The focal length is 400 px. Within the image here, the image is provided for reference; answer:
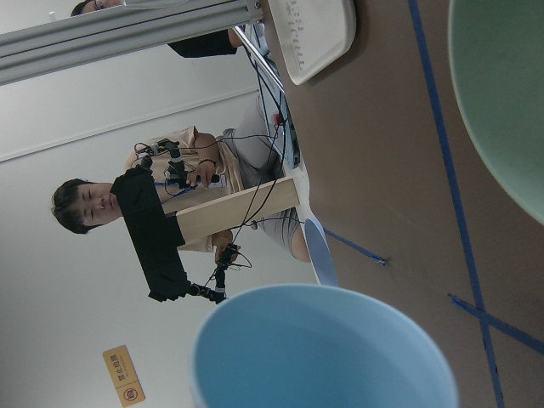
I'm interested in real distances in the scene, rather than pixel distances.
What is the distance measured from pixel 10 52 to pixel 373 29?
512 millimetres

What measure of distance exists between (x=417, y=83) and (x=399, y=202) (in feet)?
0.424

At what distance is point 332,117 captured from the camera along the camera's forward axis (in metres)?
0.488

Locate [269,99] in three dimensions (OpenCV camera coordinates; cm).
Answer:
(-0.7, -29.7, 110.4)

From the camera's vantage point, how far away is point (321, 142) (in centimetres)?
55.8

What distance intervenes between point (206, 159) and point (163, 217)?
46.0 cm

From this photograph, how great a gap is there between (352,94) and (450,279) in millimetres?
206

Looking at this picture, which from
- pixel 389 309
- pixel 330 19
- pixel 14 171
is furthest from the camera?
pixel 14 171

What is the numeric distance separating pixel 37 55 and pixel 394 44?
0.512m

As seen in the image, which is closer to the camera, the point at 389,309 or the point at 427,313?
the point at 389,309

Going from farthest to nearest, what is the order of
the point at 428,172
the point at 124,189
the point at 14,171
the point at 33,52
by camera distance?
the point at 14,171, the point at 124,189, the point at 33,52, the point at 428,172

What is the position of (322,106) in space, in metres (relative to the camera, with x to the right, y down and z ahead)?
(0.064, -0.128, 0.508)

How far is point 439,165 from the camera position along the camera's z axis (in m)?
0.305

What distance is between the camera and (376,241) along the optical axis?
1.574 feet

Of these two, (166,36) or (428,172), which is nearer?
(428,172)

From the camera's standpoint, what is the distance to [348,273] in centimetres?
63.5

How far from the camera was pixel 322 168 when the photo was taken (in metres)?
0.592

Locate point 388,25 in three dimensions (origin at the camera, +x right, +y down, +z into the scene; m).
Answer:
(0.091, -0.141, 0.309)

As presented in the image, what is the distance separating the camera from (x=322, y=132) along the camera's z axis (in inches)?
21.28

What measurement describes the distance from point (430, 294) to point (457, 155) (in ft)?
0.540

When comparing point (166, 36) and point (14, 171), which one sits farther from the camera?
point (14, 171)

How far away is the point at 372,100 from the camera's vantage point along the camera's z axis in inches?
14.74

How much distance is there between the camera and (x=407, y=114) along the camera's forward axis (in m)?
0.324
